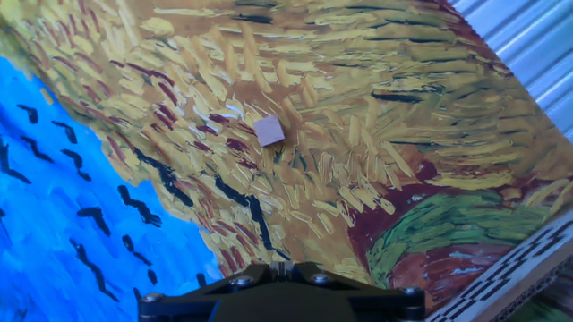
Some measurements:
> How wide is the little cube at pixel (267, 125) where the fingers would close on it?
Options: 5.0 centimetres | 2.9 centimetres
2.9 centimetres
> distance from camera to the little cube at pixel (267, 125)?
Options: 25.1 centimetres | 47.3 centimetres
47.3 centimetres
